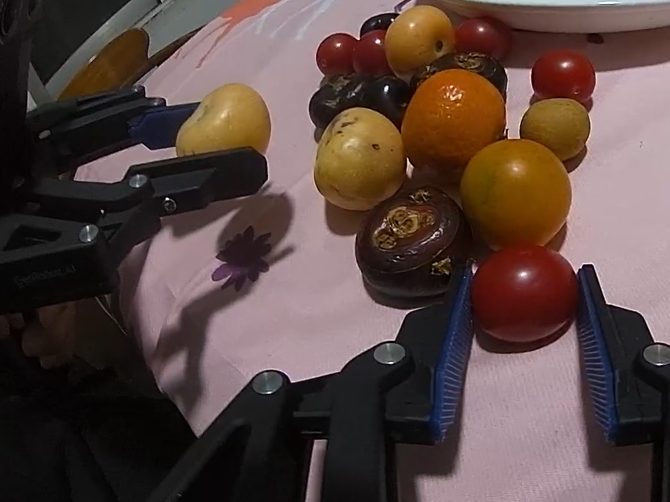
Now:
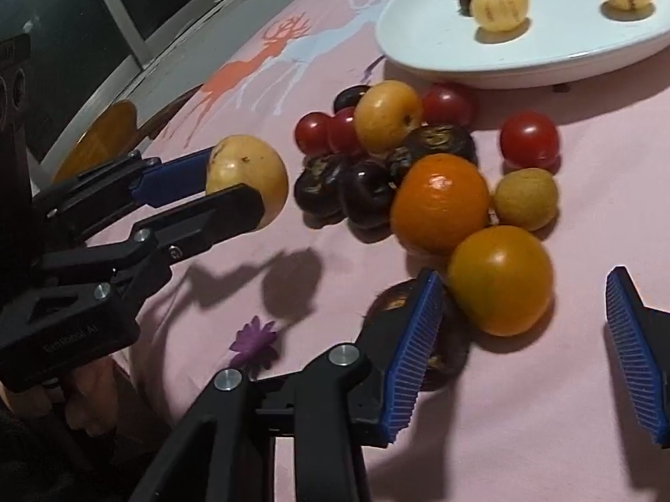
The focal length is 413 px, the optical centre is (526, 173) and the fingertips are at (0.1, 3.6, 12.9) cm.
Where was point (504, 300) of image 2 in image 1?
[518, 213]
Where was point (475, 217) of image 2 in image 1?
[491, 129]
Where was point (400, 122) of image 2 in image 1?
[431, 45]
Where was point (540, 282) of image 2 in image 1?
[558, 200]
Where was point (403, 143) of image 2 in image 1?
[431, 64]
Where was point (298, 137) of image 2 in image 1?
[320, 56]
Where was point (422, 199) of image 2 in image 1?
[427, 107]
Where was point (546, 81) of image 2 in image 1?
[583, 28]
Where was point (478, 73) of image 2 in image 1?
[518, 7]
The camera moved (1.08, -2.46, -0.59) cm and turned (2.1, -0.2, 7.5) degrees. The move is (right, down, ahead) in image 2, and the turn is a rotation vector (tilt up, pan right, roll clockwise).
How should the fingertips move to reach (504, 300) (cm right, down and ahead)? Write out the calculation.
In image 1: (518, 213)
Lens distortion: small
With the camera's turn undone = (518, 213) rotated by (-2.1, 0.2, -7.5) degrees = (526, 229)
Parallax in y = 229 − 300 = -71 px
Pixels from centre = 229 − 173 = 56 px
Depth = (focal length × move down − pixels from centre × move ahead) / parallax = (413 × (-2.46) − 56 × (-0.59)) / (-71) = (-1015.98 − (-33.04)) / (-71) = -982.94 / (-71) = 13.8 cm
Right of the camera = (x − centre x) × depth / focal length = (504 − 526) × 13.8 / 413 = -0.7 cm
Down from the camera = (y − centre y) × depth / focal length = (300 − 173) × 13.8 / 413 = 4.2 cm
From the fingertips = (right, down, depth) − fingertips = (-0.7, 4.2, 13.8) − (0.1, 3.6, 12.9) = (-0.8, 0.6, 0.9) cm
Would the fingertips close on that exact spot? maybe
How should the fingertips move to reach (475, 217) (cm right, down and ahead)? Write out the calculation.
In image 1: (491, 129)
Lens distortion: small
With the camera's turn undone = (491, 129) rotated by (-2.1, 0.2, -7.5) degrees = (488, 149)
Parallax in y = 149 − 217 = -68 px
Pixels from centre = 149 − 173 = -24 px
Depth = (focal length × move down − pixels from centre × move ahead) / parallax = (413 × (-2.46) − (-24) × (-0.59)) / (-68) = (-1015.98 − 14.16) / (-68) = -1030.14 / (-68) = 15.1 cm
Right of the camera = (x − centre x) × depth / focal length = (475 − 526) × 15.1 / 413 = -1.9 cm
Down from the camera = (y − centre y) × depth / focal length = (217 − 173) × 15.1 / 413 = 1.6 cm
From the fingertips = (right, down, depth) − fingertips = (-1.9, 1.6, 15.1) − (0.1, 3.6, 12.9) = (-2.0, -2.0, 2.2) cm
Would the fingertips close on that exact spot? no
